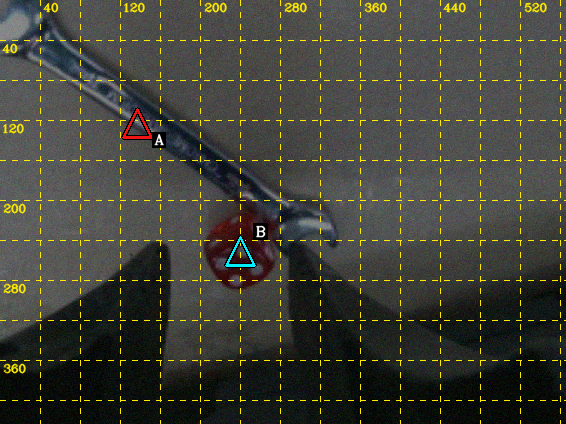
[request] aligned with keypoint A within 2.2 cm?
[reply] No
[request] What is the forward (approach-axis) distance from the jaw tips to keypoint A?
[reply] Around 3.9 cm
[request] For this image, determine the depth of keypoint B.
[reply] Around 16.6 cm
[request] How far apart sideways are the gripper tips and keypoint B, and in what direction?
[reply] Right 0.3 cm
